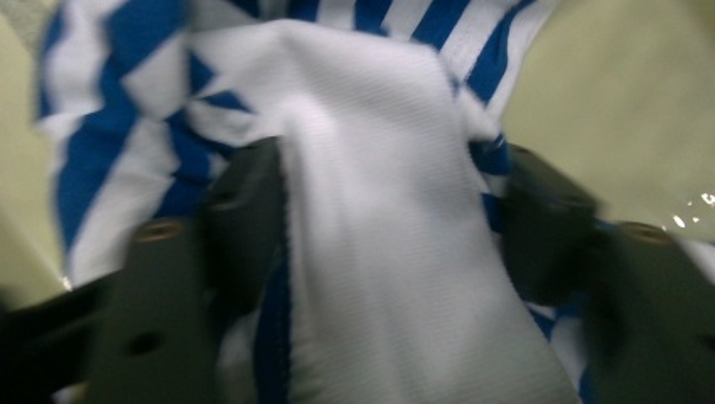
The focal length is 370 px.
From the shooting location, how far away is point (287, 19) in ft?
0.315

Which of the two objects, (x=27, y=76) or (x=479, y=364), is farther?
(x=27, y=76)

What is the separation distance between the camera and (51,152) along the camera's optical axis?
0.115 metres

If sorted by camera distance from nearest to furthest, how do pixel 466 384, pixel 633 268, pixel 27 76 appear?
pixel 633 268 < pixel 466 384 < pixel 27 76

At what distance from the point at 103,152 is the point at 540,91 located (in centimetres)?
11.7

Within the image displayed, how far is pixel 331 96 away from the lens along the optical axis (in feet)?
0.319

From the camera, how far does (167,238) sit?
0.235 ft

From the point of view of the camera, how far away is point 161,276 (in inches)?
2.49

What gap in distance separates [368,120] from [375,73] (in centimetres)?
1.2

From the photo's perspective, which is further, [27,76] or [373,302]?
[27,76]

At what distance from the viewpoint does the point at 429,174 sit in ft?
0.312

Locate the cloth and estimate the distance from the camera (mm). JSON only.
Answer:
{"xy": [380, 194], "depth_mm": 97}

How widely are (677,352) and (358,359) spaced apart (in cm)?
6.5

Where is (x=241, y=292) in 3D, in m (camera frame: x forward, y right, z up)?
(0.081, -0.026, -0.020)

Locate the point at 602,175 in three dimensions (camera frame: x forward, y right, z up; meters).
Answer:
(0.102, 0.069, 0.007)

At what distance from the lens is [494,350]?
92 mm

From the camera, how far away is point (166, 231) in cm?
7.4
